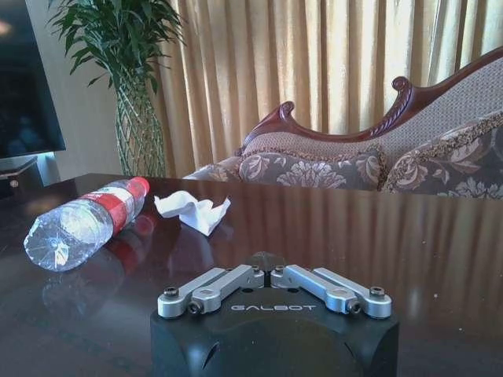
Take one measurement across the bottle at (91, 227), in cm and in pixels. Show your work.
True span ≈ 5.9 cm
Endpoints: (77, 199), (101, 246)
Span in the image = √((101 − 77)² + (246 − 199)²) = 53 px
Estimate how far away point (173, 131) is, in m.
2.724
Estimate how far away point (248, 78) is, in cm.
231.3
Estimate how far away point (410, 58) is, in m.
1.782
